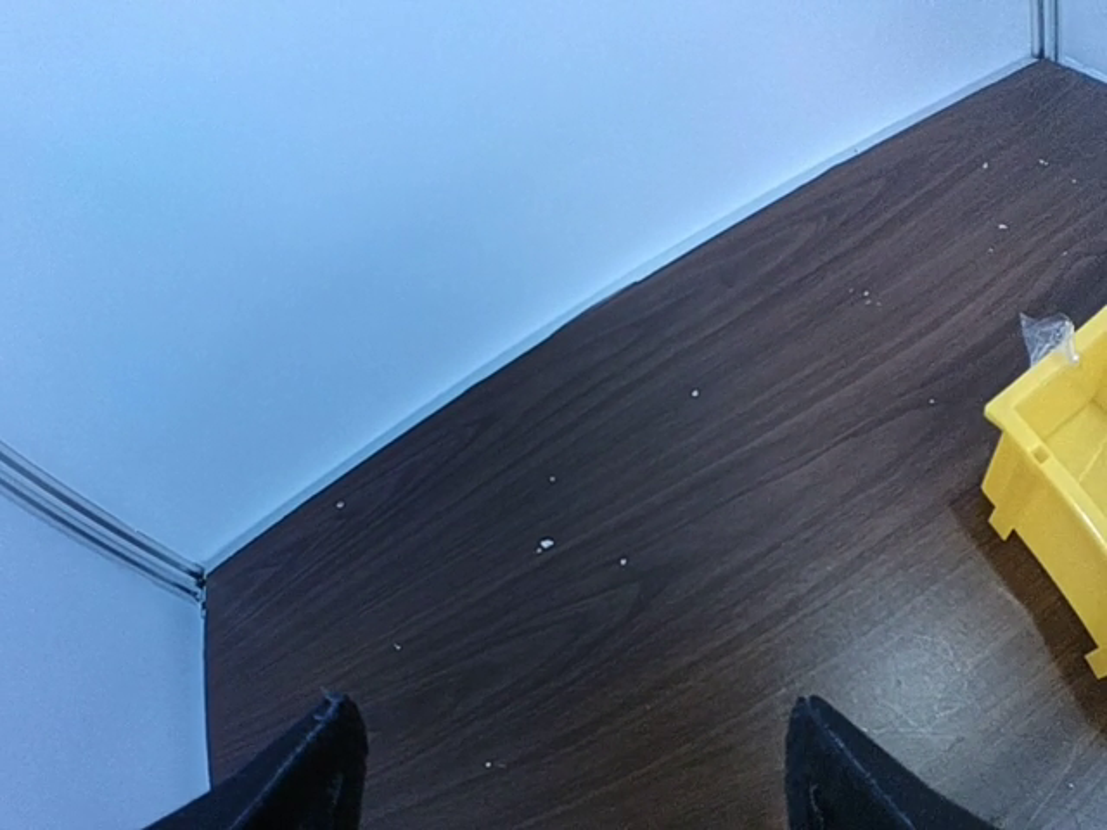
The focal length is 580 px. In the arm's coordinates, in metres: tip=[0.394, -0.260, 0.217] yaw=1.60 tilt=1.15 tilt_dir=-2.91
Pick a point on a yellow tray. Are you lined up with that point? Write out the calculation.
Yellow tray: pixel (1047, 471)
Spot straight below the gripper: (745, 787)
Offset right in the image: about 0.156 m
Offset up in the image: about 0.085 m
Image right, in the arm's axes = (cos(yaw), sin(yaw)) = (cos(1.60), sin(1.60)) = (-0.029, 1.000)
Image up, in the arm's axes = (-sin(yaw), cos(yaw)) = (-1.000, -0.029)
Move = offset right * image right + offset up * image up = 0.156 * (-0.029, 1.000) + 0.085 * (-1.000, -0.029) = (-0.090, 0.154) m
Target = tip + move = (0.394, -0.260) + (-0.090, 0.154) = (0.304, -0.106) m
Length of the move = sqrt((-0.090)^2 + 0.154^2) = 0.178 m
Lined up (within 0.02 m)? 0.178 >= 0.02, so no
